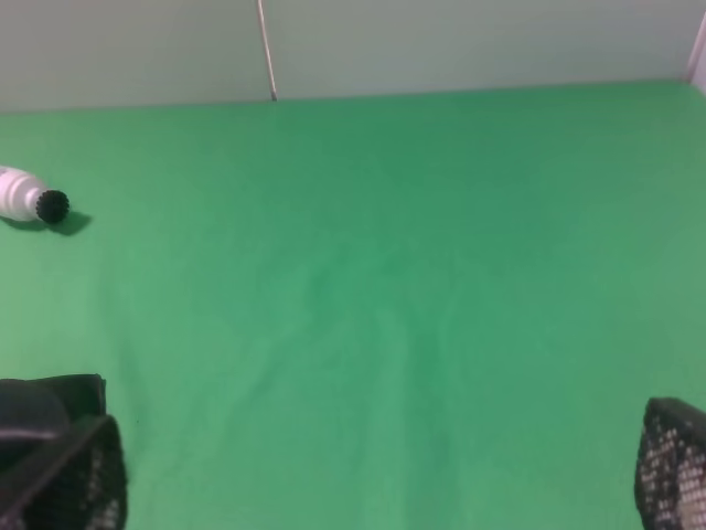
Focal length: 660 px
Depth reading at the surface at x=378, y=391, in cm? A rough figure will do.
43 centimeters

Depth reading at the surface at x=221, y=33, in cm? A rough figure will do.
62 centimeters

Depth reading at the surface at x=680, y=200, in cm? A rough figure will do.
54 centimeters

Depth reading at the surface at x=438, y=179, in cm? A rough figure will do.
58 centimeters

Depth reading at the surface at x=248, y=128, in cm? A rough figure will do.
64 centimeters

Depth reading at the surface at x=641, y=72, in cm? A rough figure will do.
67 centimeters

